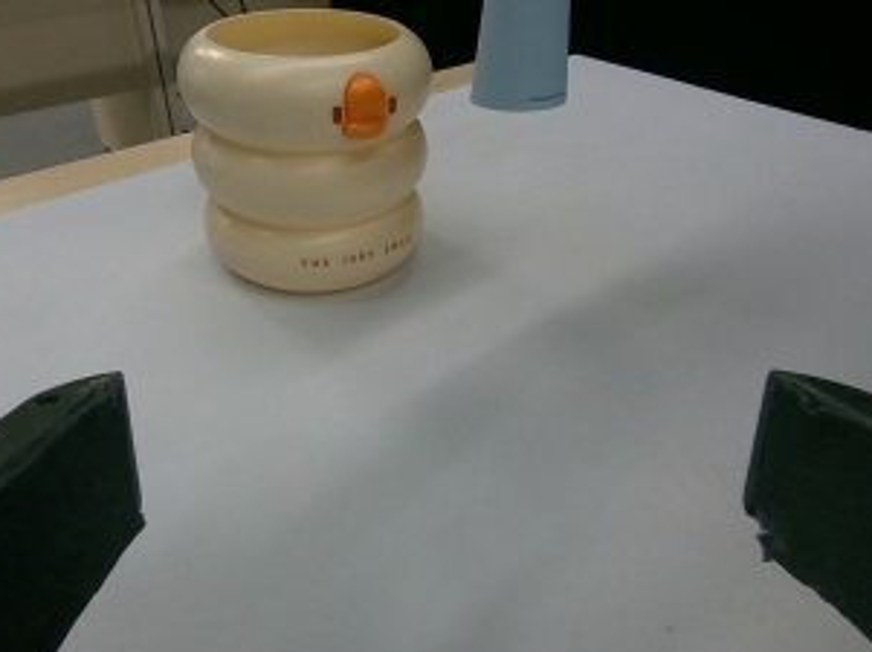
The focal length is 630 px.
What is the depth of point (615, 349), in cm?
26.1
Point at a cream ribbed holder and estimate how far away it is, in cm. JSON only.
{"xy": [302, 79], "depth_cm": 22.5}
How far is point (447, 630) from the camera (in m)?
0.169
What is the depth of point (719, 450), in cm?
21.9
